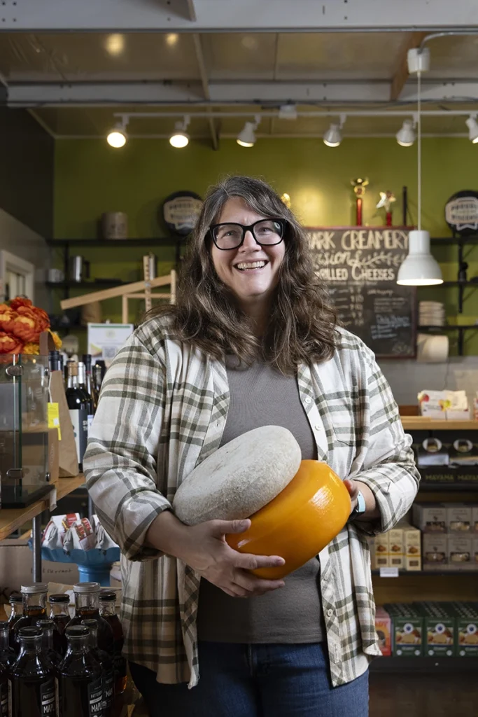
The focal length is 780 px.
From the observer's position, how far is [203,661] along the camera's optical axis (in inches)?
49.1

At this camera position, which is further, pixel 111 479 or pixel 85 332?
pixel 85 332

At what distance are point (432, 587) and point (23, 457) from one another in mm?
3880

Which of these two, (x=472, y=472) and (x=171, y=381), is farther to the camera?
(x=472, y=472)

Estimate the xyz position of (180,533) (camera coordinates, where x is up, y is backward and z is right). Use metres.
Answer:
(-0.25, -1.11, -0.08)

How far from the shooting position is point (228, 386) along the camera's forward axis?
135cm

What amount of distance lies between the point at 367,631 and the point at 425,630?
3.48 metres

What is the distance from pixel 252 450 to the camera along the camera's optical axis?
3.64 ft

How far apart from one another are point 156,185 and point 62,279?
1.05m

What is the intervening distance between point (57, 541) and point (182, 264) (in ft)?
3.11

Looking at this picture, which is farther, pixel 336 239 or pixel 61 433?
pixel 336 239

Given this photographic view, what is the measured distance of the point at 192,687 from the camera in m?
1.24

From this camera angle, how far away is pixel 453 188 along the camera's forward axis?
6074 mm

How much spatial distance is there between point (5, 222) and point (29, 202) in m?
0.56

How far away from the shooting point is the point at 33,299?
572 centimetres

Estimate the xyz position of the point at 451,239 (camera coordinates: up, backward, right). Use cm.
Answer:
(90, -593, 162)

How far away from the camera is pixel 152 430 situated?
127 cm

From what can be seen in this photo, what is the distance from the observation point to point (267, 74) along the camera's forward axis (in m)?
5.11

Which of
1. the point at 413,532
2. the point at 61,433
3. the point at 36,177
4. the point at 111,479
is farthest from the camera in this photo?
the point at 36,177

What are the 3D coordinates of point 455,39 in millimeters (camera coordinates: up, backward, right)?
(1824, -4461, 1238)

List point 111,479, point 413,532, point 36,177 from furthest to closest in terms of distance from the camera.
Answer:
1. point 36,177
2. point 413,532
3. point 111,479

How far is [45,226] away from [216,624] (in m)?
5.19

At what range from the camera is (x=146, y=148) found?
6.20 meters
